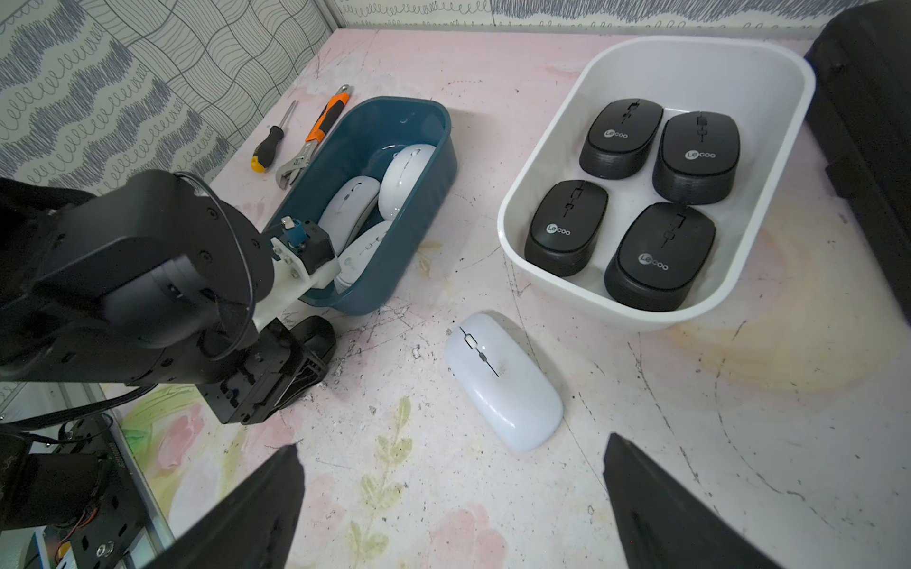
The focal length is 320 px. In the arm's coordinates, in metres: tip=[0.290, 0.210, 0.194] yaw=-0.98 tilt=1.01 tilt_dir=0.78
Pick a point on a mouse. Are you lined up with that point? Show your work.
Mouse: pixel (514, 396)
Where the gripper would land if lowered vertically: (520, 467)
Offset right in the image ≈ 0.003 m
Offset up in the image ≈ 0.044 m
Image right, in the arm's axes = (cos(yaw), sin(yaw)) = (cos(-0.98), sin(-0.98)) = (0.557, -0.830)
Image up, in the arm's axes = (-sin(yaw), cos(yaw)) = (0.830, 0.557)
Move = offset right · image right + offset up · image up = 0.003 · (0.557, -0.830) + 0.044 · (0.830, 0.557) = (0.038, 0.022) m
New position = tip + move = (0.290, 0.210) + (0.038, 0.022) = (0.328, 0.232) m
Length of the move = √(0.038² + 0.022²) = 0.044 m
Lined up (within 0.02 m)? 0.044 ≥ 0.02, so no
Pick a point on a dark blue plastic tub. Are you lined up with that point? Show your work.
Dark blue plastic tub: pixel (390, 123)
Where the gripper would land if lowered vertically: (520, 467)
Offset right in the image ≈ -0.121 m
Offset up in the image ≈ 0.358 m
Image right, in the arm's axes = (cos(yaw), sin(yaw)) = (cos(-0.98), sin(-0.98)) = (0.557, -0.830)
Image up, in the arm's axes = (-sin(yaw), cos(yaw)) = (0.830, 0.557)
Move = offset right · image right + offset up · image up = -0.121 · (0.557, -0.830) + 0.358 · (0.830, 0.557) = (0.230, 0.300) m
New position = tip + move = (0.290, 0.210) + (0.230, 0.300) = (0.520, 0.510) m
Length of the move = √(0.230² + 0.300²) = 0.378 m
Lined up (within 0.02 m)? 0.378 ≥ 0.02, so no
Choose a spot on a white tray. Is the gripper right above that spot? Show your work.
White tray: pixel (745, 79)
Where the gripper would land if lowered vertically: (520, 467)
Offset right in the image ≈ 0.222 m
Offset up in the image ≈ 0.266 m
Image right, in the arm's axes = (cos(yaw), sin(yaw)) = (cos(-0.98), sin(-0.98)) = (0.557, -0.830)
Image up, in the arm's axes = (-sin(yaw), cos(yaw)) = (0.830, 0.557)
Move = offset right · image right + offset up · image up = 0.222 · (0.557, -0.830) + 0.266 · (0.830, 0.557) = (0.344, -0.036) m
New position = tip + move = (0.290, 0.210) + (0.344, -0.036) = (0.634, 0.174) m
Length of the move = √(0.344² + (-0.036)²) = 0.346 m
Lined up (within 0.02 m)? 0.346 ≥ 0.02, so no
